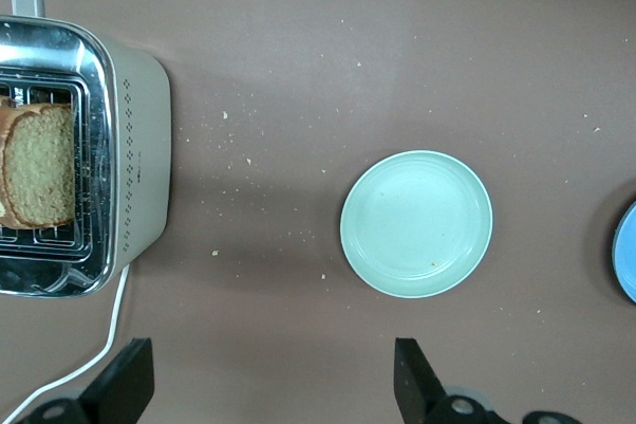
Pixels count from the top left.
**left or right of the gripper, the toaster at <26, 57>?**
Looks like left.

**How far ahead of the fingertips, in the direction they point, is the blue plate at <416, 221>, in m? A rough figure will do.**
0.39 metres more.

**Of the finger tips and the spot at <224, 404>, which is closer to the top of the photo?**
The finger tips are nearer the top of the photo than the spot at <224, 404>.

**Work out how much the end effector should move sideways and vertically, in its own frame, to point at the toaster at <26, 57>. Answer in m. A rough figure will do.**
The gripper should go 0.22 metres left and 0.16 metres up.

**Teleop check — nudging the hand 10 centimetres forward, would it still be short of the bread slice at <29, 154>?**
yep

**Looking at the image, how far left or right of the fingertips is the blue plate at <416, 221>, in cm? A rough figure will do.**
16 centimetres right or so.

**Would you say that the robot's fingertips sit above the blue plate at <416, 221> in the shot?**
Nope.

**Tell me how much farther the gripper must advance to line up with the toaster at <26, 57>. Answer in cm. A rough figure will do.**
Approx. 19 centimetres.

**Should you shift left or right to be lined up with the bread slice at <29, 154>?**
Should be left.

